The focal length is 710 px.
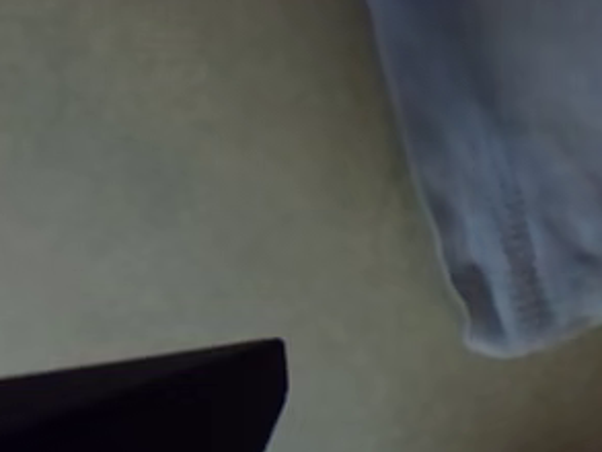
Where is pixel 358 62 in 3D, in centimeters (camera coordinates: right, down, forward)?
(1.1, -3.2, 13.9)

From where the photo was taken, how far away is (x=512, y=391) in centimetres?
15.5

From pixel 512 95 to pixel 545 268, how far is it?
1.49 inches

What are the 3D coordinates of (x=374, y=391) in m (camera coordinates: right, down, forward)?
(0.016, 0.038, 0.162)

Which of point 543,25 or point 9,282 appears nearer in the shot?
point 543,25

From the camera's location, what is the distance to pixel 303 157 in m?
0.15

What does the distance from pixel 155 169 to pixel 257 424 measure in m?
0.07

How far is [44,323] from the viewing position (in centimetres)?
17.6

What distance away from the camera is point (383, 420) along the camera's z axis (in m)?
0.16

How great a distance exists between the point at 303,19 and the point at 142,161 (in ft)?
0.16

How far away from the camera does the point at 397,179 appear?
0.476ft

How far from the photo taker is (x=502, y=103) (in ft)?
0.44

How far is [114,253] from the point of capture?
16.4 cm

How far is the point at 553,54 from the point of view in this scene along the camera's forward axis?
0.13 m

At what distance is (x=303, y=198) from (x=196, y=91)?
0.105ft

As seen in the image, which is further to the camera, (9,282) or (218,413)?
(9,282)

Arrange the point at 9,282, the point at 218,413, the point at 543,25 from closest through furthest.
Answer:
1. the point at 218,413
2. the point at 543,25
3. the point at 9,282

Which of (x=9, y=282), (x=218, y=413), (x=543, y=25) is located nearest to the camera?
(x=218, y=413)

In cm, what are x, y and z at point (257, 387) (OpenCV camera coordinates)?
(-0.7, 2.3, 10.1)

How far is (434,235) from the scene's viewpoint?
0.15m

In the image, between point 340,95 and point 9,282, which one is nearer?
point 340,95

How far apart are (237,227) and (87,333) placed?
52 mm

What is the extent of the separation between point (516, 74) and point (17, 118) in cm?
11.4
